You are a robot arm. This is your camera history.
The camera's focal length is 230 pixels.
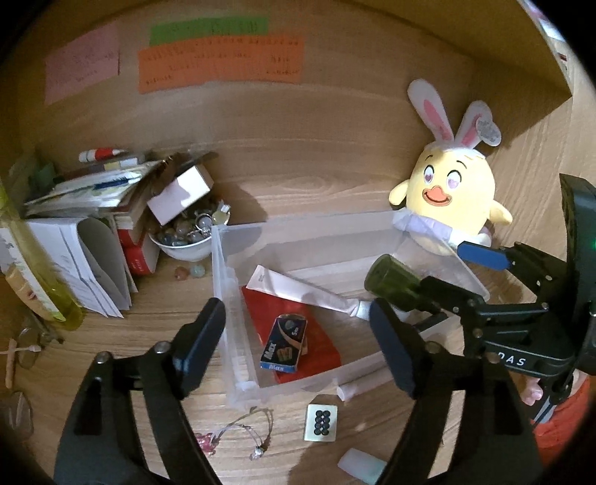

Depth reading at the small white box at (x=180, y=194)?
Roughly 22.4 centimeters.
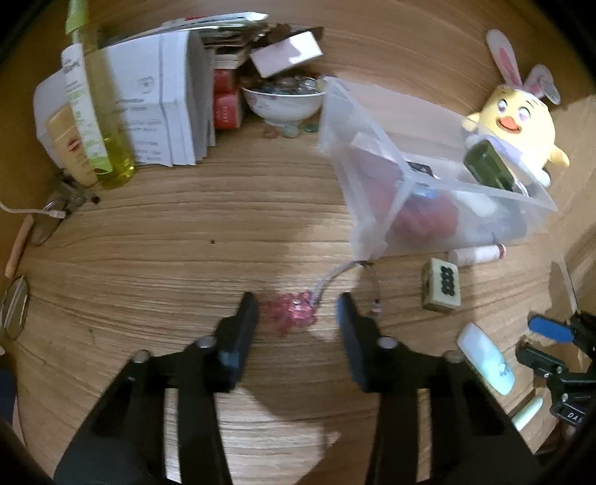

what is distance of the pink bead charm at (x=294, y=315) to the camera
Roughly 12.3 centimeters.
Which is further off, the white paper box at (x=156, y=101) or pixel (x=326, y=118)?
Pixel (x=326, y=118).
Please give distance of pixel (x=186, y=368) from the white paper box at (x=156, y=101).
Roughly 19.4 centimeters.
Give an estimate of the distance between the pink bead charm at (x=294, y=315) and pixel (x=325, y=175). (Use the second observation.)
Roughly 13.6 centimeters.
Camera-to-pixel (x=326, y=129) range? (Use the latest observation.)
Roughly 20.7 centimeters.
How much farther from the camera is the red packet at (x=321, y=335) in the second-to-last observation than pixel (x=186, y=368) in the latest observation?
13.1 centimeters.
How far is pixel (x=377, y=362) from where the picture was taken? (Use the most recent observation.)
Roughly 6.8 centimeters.
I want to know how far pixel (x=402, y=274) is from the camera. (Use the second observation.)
Roughly 15.0 centimeters.
